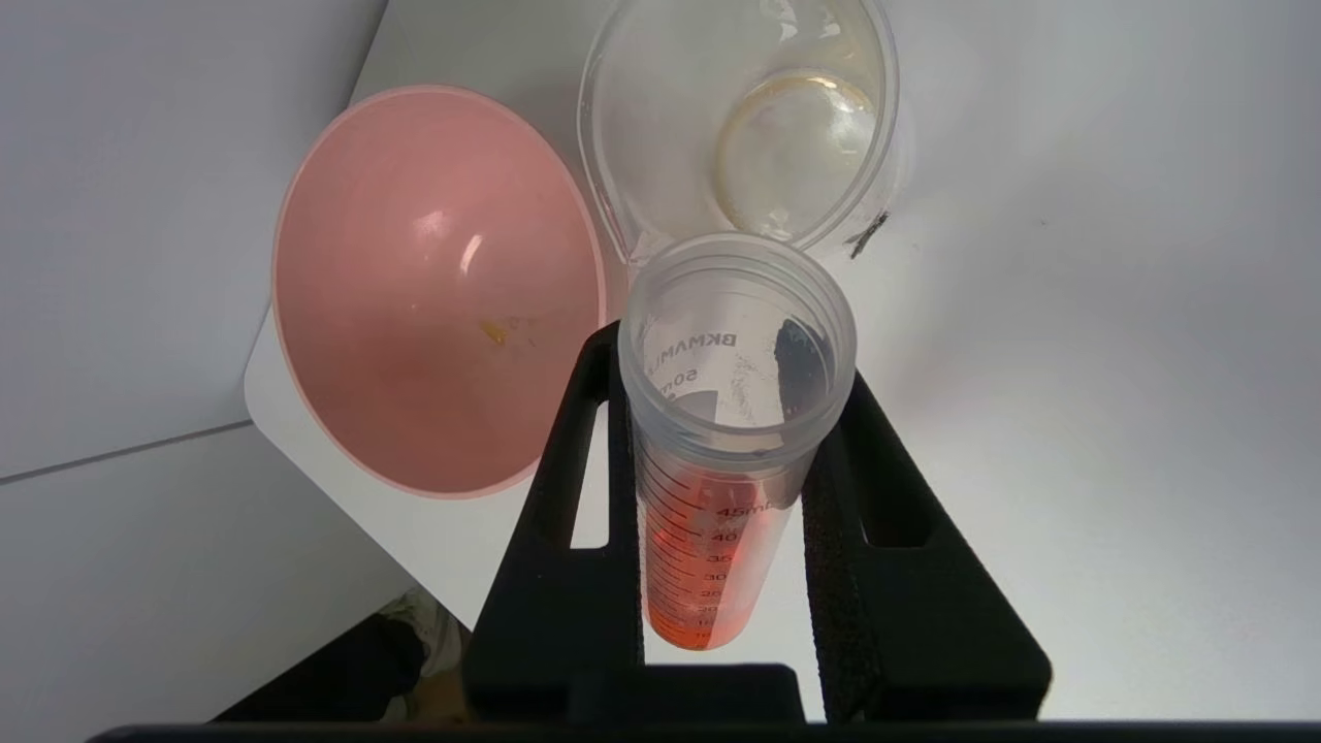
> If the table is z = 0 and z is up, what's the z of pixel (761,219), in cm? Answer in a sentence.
It's 0.0 cm up.
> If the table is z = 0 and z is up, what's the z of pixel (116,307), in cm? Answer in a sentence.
Its height is 8.2 cm.
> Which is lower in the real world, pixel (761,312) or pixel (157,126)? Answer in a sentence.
Pixel (157,126) is lower.
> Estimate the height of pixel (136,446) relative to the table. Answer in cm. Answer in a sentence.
It's 5.3 cm up.
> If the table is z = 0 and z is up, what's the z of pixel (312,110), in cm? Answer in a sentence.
Its height is 2.0 cm.
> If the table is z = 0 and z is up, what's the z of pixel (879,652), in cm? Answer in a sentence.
Its height is 20.8 cm.
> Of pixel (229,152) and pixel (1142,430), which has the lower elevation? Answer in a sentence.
Pixel (1142,430) is lower.
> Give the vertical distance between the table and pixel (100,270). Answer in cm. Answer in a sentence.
Its height is 9.3 cm.
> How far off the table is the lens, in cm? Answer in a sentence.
The camera is at 27.3 cm.
